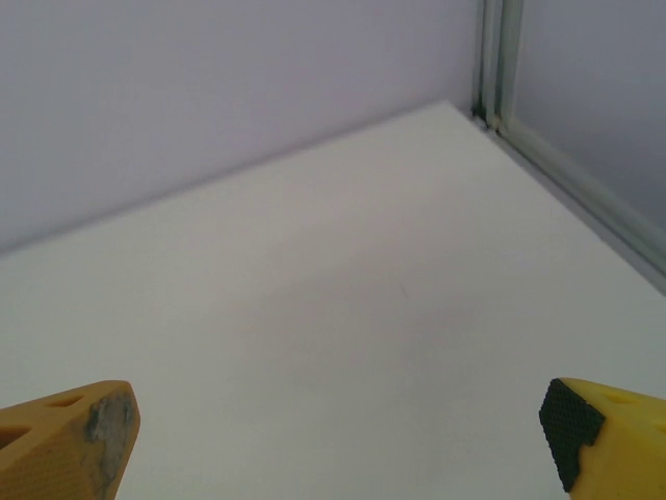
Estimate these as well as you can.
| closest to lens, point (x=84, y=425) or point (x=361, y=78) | Point (x=84, y=425). |
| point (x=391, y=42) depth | 44.0 cm. |
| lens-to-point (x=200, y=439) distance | 26.0 cm. |
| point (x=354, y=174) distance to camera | 41.8 cm. |
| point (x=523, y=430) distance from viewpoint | 22.8 cm. |
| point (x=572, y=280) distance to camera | 28.6 cm. |
